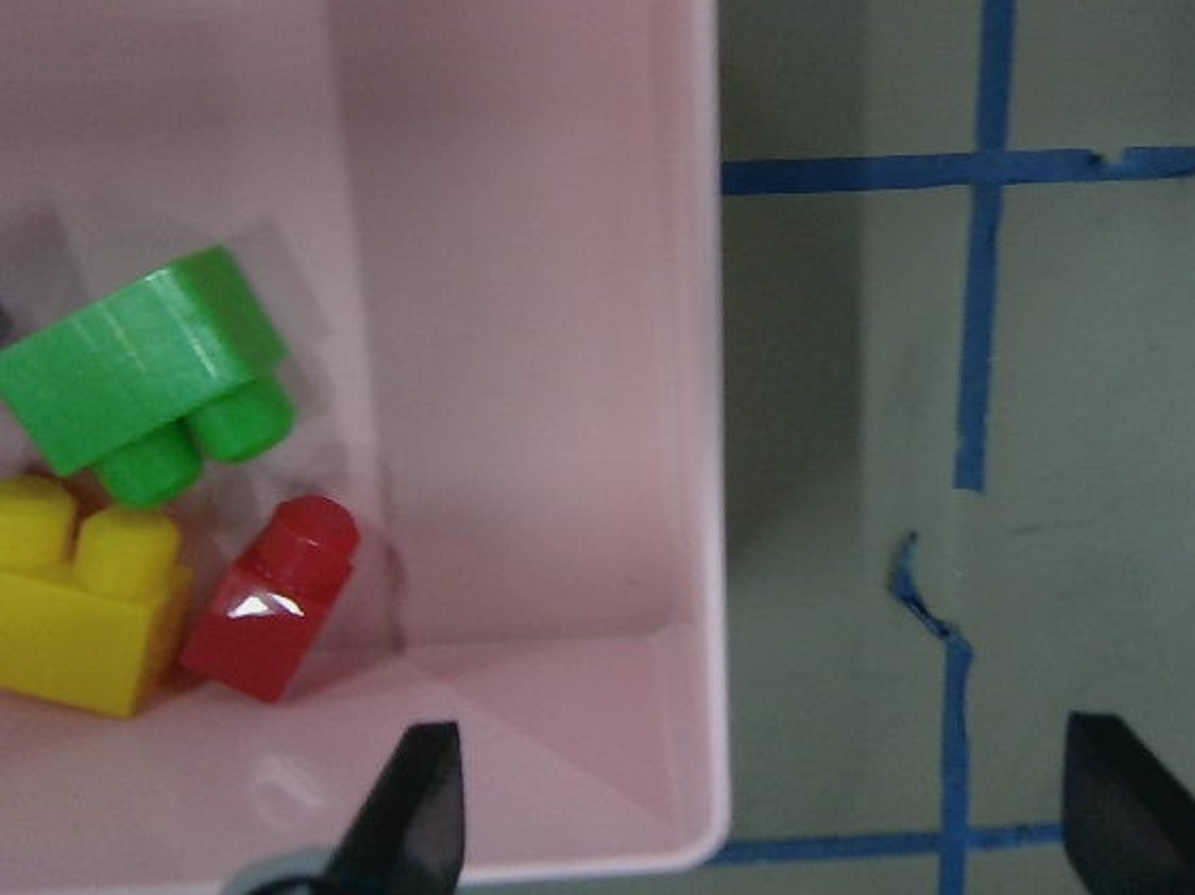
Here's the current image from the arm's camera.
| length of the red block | 6.2 centimetres |
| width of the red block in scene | 3.1 centimetres |
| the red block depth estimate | 29.3 centimetres |
